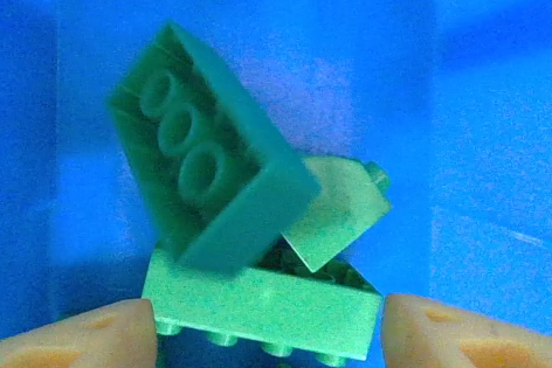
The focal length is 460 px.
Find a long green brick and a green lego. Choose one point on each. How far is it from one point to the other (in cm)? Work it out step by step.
Long green brick: pixel (282, 306), depth ~ 12.0 cm
Green lego: pixel (197, 134), depth ~ 10.5 cm
Offset across the image ~ 4.9 cm
Depth offset = 12.0 - 10.5 = 1.5 cm
Distance = sqrt(offset across the image**2 + depth offset**2) = sqrt(4.9**2 + 1.5**2) = 5.1 cm
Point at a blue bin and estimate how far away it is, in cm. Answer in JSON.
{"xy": [428, 22], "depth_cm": 15.4}
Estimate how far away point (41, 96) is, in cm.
13.1
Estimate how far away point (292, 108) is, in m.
0.150
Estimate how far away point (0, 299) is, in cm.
11.2
